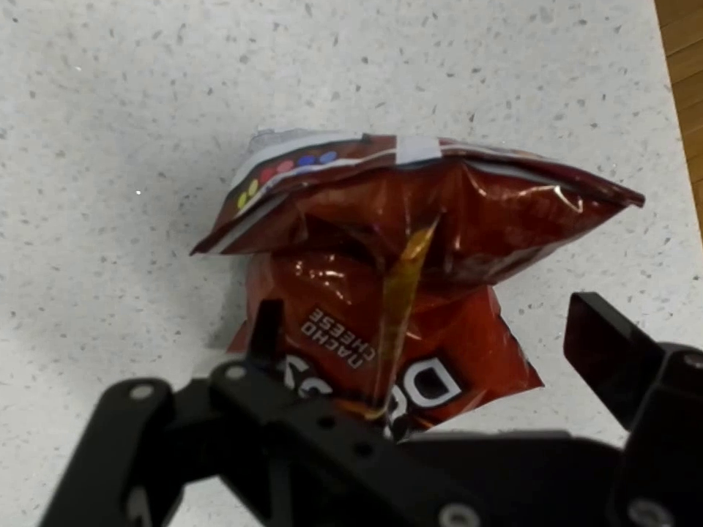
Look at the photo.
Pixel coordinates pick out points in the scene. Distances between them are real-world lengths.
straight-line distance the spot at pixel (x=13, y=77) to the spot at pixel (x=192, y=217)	76 mm.
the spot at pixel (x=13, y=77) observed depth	177 mm.
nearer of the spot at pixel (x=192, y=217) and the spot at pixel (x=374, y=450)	The spot at pixel (x=374, y=450).
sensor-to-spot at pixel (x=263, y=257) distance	174 mm.
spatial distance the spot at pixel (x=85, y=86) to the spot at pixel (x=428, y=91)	120 mm.
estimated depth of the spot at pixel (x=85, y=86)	180 mm.
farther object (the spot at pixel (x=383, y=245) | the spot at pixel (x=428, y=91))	The spot at pixel (x=428, y=91).
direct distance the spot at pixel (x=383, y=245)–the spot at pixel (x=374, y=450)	63 mm.
